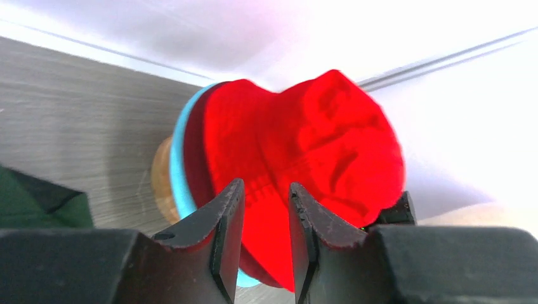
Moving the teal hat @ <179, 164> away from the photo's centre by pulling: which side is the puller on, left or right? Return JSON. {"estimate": "left"}
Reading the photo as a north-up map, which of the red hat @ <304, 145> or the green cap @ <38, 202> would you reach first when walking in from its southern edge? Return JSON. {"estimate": "the green cap"}
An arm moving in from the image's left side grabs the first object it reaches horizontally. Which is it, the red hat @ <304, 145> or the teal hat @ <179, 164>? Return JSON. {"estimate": "the teal hat"}
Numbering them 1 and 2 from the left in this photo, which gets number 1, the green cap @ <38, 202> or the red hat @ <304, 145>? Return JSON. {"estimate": "the green cap"}
